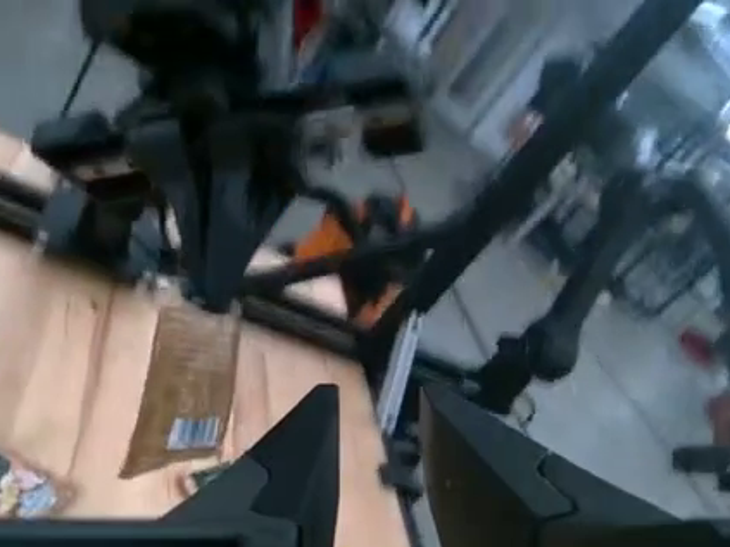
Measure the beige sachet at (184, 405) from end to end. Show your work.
Physical span ≈ 6.0 cm
Endpoints: (170, 465), (207, 314)
Span in the image = √((207 − 170)² + (465 − 314)²) = 155 px
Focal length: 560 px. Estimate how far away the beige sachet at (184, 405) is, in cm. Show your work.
Distance = focal length × physical span ÷ span in the image = 560 × 6.0 ÷ 155 = 21.7 cm
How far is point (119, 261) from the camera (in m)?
0.59
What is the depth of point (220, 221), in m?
0.23
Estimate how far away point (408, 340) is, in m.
0.71
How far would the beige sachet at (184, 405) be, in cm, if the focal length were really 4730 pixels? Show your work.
Distance = focal length × physical span ÷ span in the image = 4730 × 6.0 ÷ 155 = 183.1 cm
